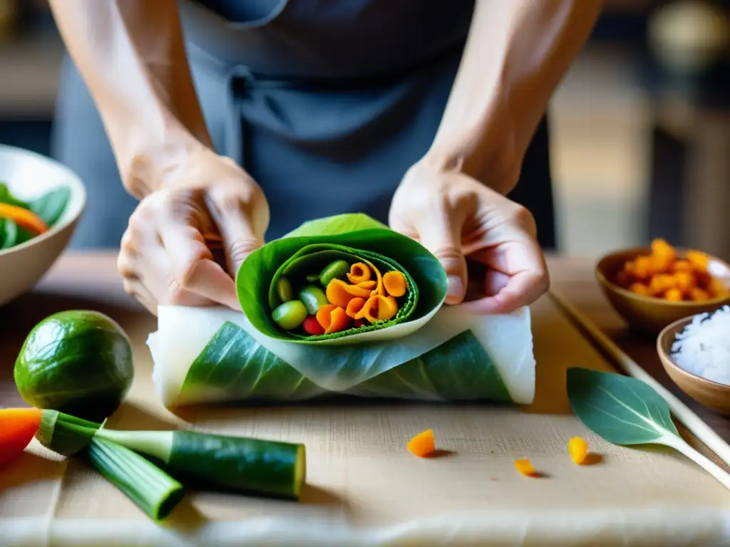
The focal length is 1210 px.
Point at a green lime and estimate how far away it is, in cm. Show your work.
Location: (75, 365)
Edge pixels: (16, 366), (132, 363)
Size in pixels = √((132 - 16)² + (366 - 363)²) = 116 px
Real size ≈ 6.2 cm
Depth = focal length × real size / size in pixels = 1210 × 6.2 / 116 = 64.7 cm
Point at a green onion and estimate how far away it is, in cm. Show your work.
Location: (137, 478)
Edge pixels: (89, 443), (175, 507)
Size in pixels = √((175 - 89)² + (507 - 443)²) = 107 px
Real size ≈ 5.2 cm
Depth = focal length × real size / size in pixels = 1210 × 5.2 / 107 = 58.8 cm
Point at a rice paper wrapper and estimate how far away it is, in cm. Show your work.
Location: (346, 355)
Edge pixels: (154, 334), (530, 334)
Size in pixels = 530 - 154 = 376 px
Real size ≈ 21.0 cm
Depth = focal length × real size / size in pixels = 1210 × 21.0 / 376 = 67.6 cm
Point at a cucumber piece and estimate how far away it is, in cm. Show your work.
Location: (239, 463)
Edge pixels: (171, 453), (305, 473)
Size in pixels = √((305 - 171)² + (473 - 453)²) = 135 px
Real size ≈ 6.6 cm
Depth = focal length × real size / size in pixels = 1210 × 6.6 / 135 = 59.2 cm
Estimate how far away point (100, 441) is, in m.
0.611
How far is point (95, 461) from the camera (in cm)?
61.0
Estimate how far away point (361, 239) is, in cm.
67.8
